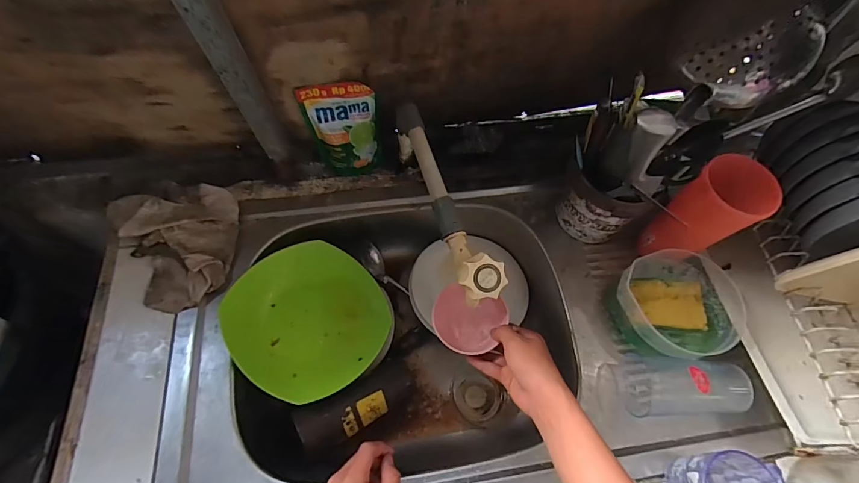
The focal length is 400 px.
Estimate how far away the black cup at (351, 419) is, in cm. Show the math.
Edge pixels: (295, 428), (411, 385)
True span ~ 17.7 cm
Apparent span = sqrt((411 - 295)**2 + (428 - 385)**2) = 124 px
Depth = focal length * true span / apparent span = 400 * 17.7 / 124 = 57.1 cm
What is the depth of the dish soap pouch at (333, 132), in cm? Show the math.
Edge pixels: (342, 81), (342, 175)
True span ~ 14.4 cm
Apparent span = 175 - 81 = 94 px
Depth = focal length * true span / apparent span = 400 * 14.4 / 94 = 61.3 cm
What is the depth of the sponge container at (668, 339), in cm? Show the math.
Edge pixels: (618, 301), (744, 301)
True span ~ 17.5 cm
Apparent span = 744 - 618 = 126 px
Depth = focal length * true span / apparent span = 400 * 17.5 / 126 = 55.6 cm
